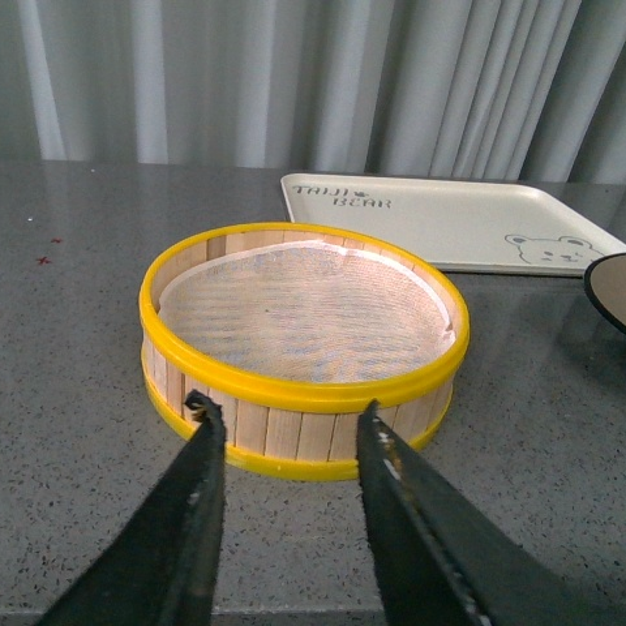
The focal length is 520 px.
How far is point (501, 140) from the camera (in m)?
0.758
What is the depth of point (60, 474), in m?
0.288
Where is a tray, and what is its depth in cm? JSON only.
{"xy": [471, 218], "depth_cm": 67.1}
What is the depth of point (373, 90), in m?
0.729
